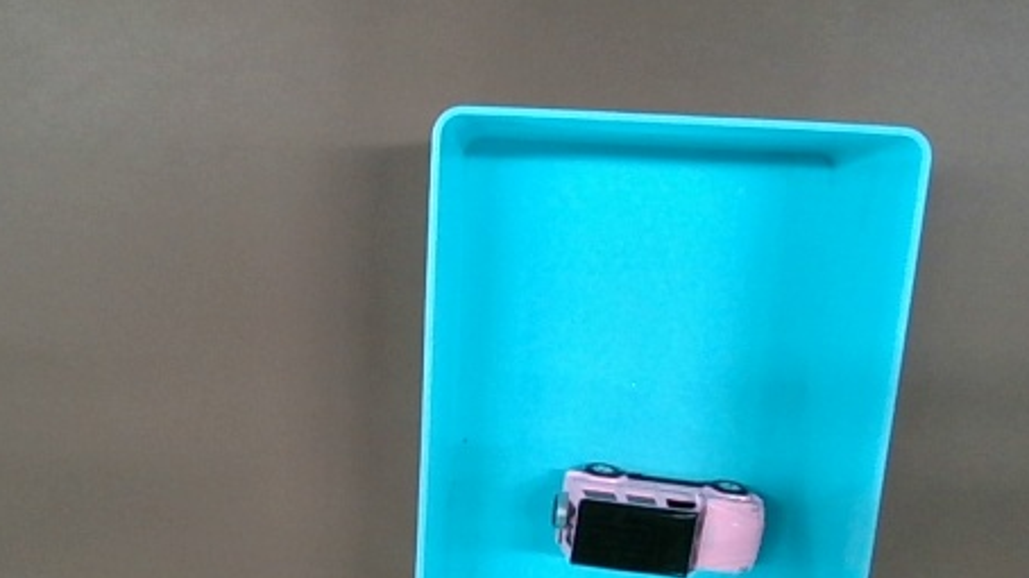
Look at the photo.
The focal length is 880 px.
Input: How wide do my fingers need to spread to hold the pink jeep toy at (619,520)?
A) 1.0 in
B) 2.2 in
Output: B
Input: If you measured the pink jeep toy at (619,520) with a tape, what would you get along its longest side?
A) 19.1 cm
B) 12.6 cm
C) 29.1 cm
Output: B
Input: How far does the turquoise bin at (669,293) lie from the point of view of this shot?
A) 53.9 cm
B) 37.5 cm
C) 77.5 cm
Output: A
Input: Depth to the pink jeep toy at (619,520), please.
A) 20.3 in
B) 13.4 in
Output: A
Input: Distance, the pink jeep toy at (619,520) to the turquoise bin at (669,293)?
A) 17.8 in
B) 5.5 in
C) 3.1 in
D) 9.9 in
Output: B
